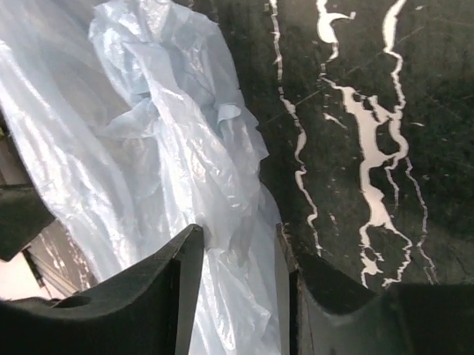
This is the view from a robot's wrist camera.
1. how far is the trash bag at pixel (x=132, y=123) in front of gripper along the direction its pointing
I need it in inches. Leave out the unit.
1.8
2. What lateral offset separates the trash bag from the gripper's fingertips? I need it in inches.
1.8 to the left
